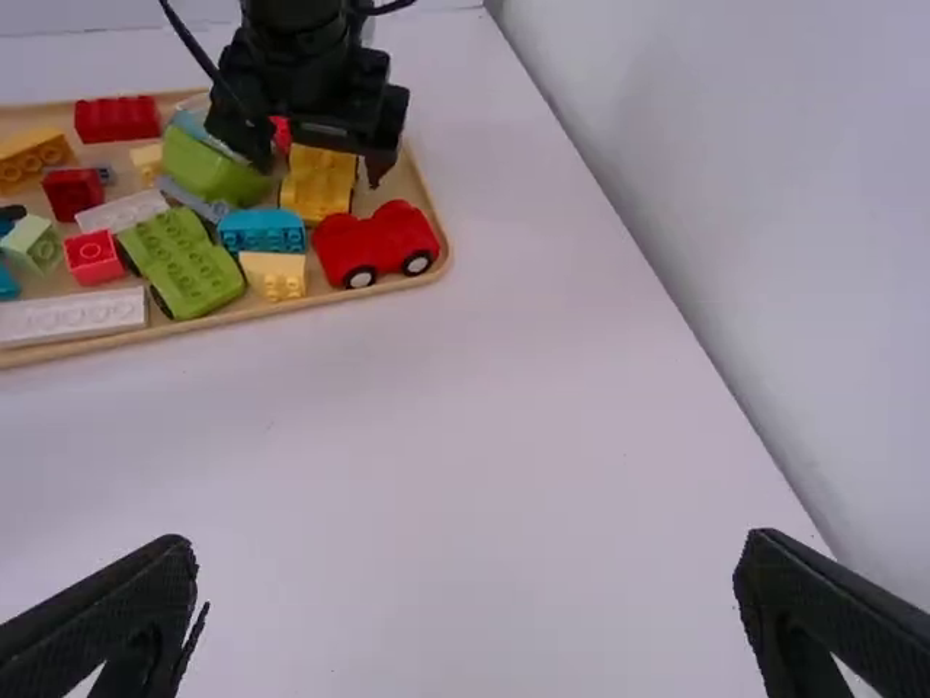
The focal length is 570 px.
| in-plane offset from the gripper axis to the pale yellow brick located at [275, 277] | left by 0.143 meters; down by 0.057 meters |
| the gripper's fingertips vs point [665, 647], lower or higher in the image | higher |
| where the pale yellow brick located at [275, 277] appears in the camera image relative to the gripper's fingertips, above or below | above |
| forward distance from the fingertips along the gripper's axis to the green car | 0.334 meters |
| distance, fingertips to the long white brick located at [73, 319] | 0.409 meters |
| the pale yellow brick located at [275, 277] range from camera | 0.417 meters |
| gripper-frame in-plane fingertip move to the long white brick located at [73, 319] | left by 0.276 meters; down by 0.076 meters |
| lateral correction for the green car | left |
